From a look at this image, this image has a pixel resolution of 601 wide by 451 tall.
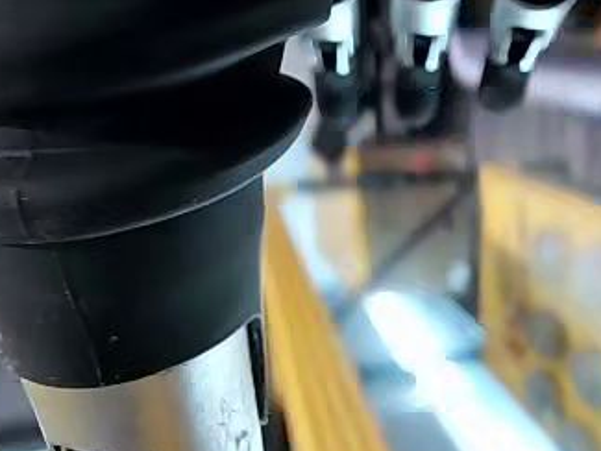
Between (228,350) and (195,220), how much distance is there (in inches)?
0.95

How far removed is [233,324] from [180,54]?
0.042 meters

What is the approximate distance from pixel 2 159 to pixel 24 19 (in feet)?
0.052

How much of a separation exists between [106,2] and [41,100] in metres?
0.011

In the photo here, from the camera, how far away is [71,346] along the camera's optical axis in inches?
2.87

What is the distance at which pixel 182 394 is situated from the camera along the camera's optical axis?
8.1cm

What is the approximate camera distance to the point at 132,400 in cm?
7.9

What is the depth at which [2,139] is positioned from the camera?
58mm

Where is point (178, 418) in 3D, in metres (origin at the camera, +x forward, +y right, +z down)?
(0.083, -0.017, 0.028)

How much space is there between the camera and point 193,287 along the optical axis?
0.242 ft

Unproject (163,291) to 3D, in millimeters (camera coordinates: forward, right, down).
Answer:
(72, -17, 8)

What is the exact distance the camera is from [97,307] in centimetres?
7.0

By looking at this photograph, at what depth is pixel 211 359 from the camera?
3.23 inches

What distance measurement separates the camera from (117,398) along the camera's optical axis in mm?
78

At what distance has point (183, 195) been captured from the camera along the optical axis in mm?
62

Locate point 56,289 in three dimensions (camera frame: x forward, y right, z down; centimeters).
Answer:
(6.8, -2.9, 0.7)
